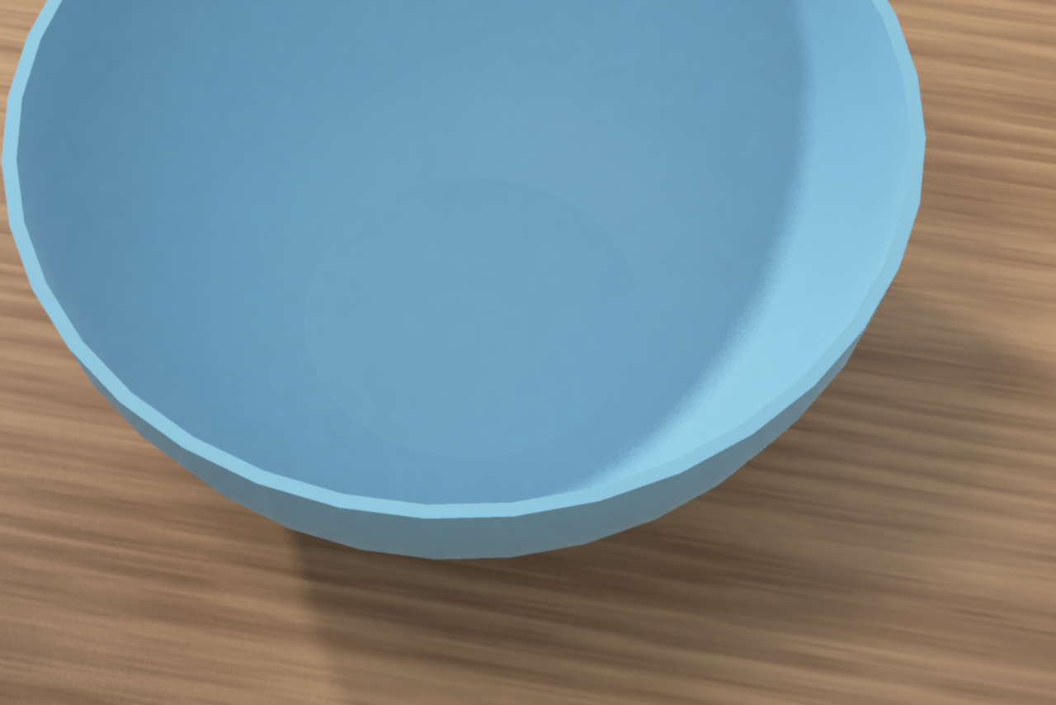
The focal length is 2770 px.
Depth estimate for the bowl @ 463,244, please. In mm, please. 641 millimetres
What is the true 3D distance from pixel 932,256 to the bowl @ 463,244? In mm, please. 109 millimetres
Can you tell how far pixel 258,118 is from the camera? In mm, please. 641 millimetres
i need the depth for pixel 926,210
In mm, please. 651 millimetres
